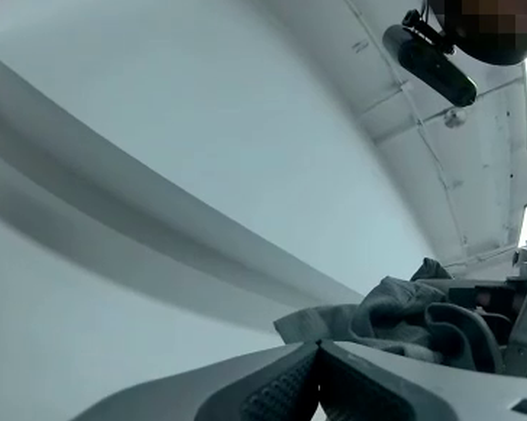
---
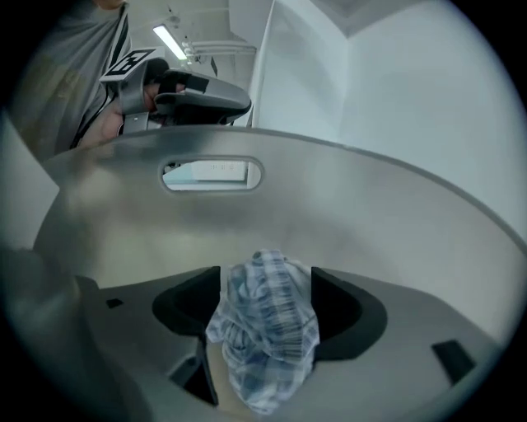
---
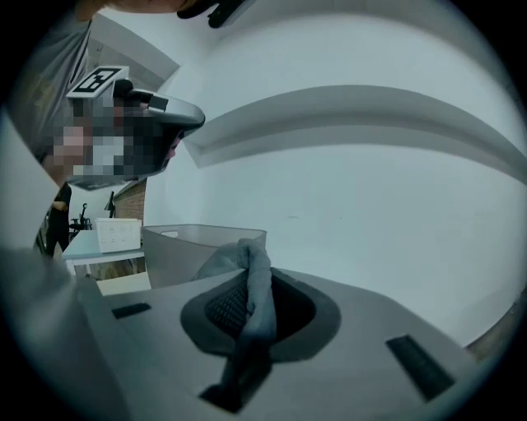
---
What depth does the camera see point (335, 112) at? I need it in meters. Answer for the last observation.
0.402 m
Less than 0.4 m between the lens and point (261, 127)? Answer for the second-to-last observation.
Yep
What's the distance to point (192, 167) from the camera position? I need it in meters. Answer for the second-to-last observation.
0.611 m
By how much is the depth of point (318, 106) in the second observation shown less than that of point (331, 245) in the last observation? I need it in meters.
0.213 m
